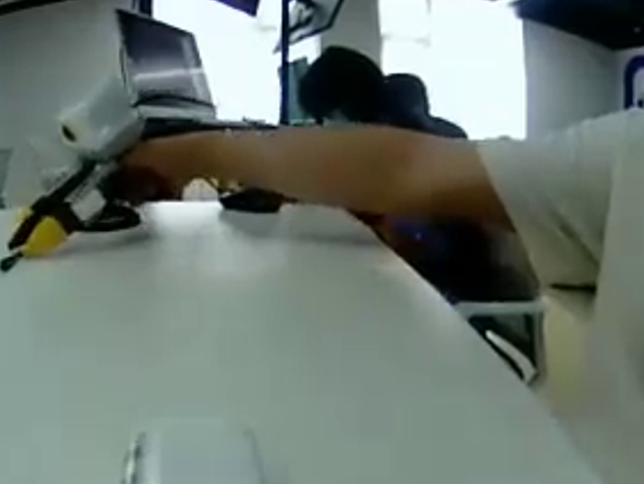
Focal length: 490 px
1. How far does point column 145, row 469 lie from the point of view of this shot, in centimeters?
10.1
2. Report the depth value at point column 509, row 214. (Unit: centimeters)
41.7
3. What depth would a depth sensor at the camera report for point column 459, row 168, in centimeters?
43.6
